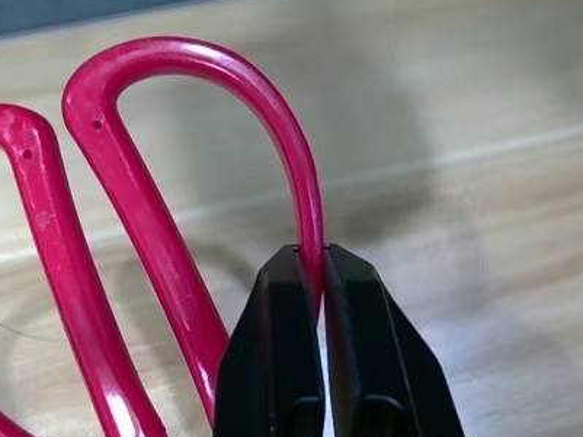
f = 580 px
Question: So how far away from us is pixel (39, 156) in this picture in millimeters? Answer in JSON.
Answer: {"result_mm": 116}

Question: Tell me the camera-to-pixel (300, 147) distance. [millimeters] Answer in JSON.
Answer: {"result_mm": 130}

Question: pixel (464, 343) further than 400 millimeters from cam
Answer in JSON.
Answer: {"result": false}

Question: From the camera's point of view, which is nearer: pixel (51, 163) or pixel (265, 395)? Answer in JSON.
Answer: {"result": "pixel (265, 395)"}

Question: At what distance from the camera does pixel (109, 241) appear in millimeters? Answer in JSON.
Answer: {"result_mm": 214}

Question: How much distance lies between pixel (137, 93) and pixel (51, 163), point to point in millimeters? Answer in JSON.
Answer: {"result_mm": 134}

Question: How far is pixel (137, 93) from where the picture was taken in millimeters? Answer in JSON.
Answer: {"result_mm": 244}

